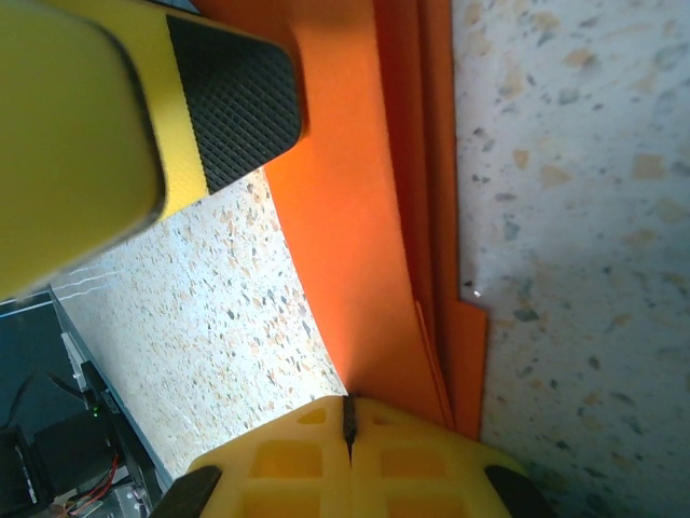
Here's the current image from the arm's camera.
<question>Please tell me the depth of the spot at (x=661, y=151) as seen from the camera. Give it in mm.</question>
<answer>41 millimeters</answer>
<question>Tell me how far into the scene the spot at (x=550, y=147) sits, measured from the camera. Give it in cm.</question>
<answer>4.9 centimeters</answer>
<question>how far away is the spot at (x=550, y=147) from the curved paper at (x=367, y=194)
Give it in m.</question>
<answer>0.027 meters</answer>
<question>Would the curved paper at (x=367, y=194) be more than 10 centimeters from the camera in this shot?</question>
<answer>no</answer>
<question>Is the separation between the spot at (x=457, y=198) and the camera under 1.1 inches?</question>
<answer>no</answer>
